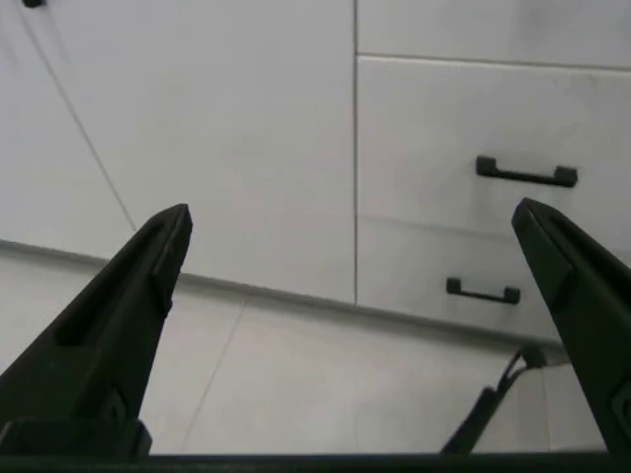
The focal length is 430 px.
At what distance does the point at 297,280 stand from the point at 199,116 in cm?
28.3

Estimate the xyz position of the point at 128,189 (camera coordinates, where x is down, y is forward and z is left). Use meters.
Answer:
(-0.066, 0.612, 0.265)

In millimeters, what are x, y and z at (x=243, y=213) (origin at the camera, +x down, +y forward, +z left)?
(-31, 589, 98)

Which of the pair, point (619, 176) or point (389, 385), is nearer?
point (619, 176)

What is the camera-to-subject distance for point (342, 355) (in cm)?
70.6

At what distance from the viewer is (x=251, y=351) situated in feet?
2.38

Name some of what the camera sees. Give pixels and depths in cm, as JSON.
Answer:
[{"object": "pale tiled floor", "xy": [274, 381], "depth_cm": 69.5}]

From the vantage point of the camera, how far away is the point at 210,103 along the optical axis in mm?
482

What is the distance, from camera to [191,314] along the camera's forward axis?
2.526ft

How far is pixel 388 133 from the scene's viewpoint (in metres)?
0.46

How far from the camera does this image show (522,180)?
17.28 inches

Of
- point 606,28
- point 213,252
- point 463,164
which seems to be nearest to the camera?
point 606,28

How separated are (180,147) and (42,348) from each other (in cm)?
49.1

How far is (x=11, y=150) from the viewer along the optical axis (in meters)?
0.61

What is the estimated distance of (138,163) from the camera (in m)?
0.57

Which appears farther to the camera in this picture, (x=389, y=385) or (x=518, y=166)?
(x=389, y=385)

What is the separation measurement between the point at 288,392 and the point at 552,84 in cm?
55.4

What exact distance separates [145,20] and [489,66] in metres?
0.34
